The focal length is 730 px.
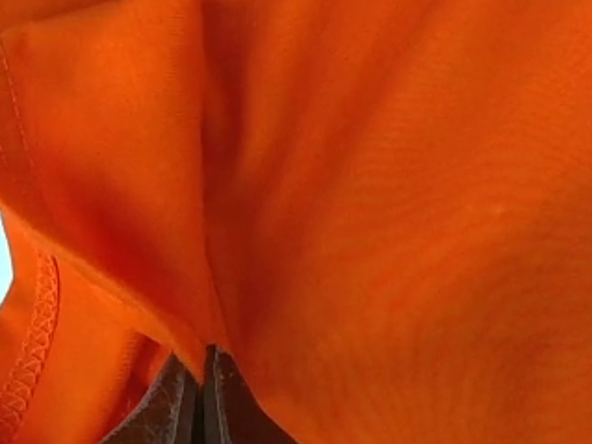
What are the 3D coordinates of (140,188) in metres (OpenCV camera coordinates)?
(-0.032, -0.007, 0.146)

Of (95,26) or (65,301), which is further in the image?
(65,301)

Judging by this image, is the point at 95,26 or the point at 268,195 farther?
the point at 268,195

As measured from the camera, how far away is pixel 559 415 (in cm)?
15.9

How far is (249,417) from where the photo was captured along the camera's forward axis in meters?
0.104

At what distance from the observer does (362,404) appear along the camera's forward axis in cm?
16.7

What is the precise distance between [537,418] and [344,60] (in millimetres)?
88

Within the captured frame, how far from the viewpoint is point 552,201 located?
0.512ft

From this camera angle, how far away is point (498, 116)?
0.154 m

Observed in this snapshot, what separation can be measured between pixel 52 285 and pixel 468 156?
0.322 feet

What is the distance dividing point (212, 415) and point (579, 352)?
0.088 metres

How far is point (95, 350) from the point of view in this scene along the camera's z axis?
0.529 feet

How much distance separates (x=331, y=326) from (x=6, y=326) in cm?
7.9

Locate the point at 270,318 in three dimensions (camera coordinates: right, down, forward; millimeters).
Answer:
(-6, 23, 169)

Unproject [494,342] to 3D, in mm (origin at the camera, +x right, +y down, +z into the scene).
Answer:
(43, 26, 161)

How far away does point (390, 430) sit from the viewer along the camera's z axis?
0.548 feet

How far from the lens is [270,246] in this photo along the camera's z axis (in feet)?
0.552

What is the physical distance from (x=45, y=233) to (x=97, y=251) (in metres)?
0.011

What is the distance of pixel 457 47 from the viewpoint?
0.505 ft

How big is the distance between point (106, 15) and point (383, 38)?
2.29 inches
